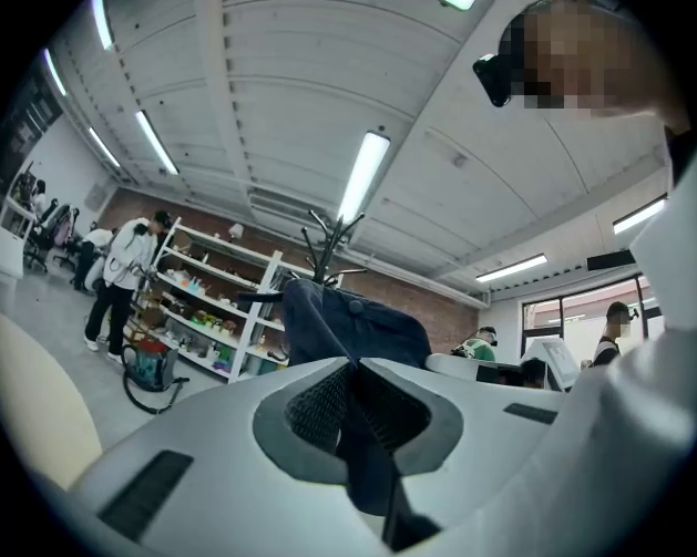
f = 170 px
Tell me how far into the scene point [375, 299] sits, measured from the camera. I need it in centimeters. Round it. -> Roughly 321 centimeters.
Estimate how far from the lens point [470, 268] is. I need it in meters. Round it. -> Roughly 2.91 meters.
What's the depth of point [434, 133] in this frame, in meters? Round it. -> Roughly 1.08 meters.
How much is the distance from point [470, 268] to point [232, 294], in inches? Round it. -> Roughly 175 inches.
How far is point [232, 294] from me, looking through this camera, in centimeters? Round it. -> Roughly 253 centimeters.
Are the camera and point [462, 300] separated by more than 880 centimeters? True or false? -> False.
